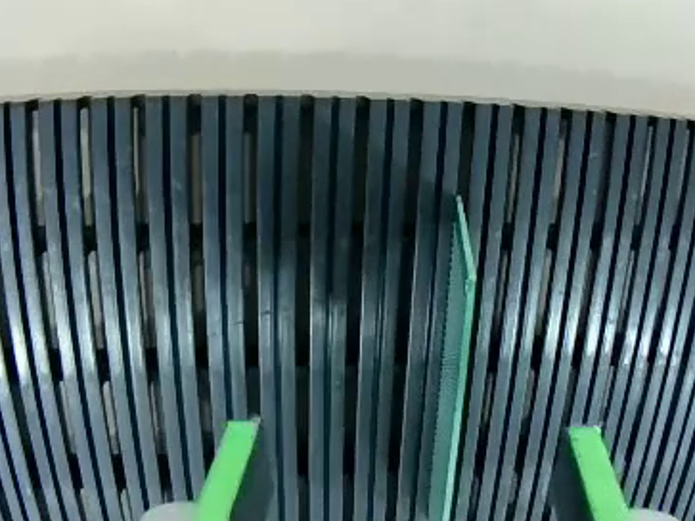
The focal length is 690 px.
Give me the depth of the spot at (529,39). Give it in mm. Around 215 millimetres
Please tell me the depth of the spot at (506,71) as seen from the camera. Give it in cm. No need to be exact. Around 22 centimetres
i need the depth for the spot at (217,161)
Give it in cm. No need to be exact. Around 19 centimetres
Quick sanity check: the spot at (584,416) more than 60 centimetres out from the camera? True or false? False
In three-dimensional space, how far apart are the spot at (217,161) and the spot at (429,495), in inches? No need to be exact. Around 6 inches
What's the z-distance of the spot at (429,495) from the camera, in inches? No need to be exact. Around 9 inches
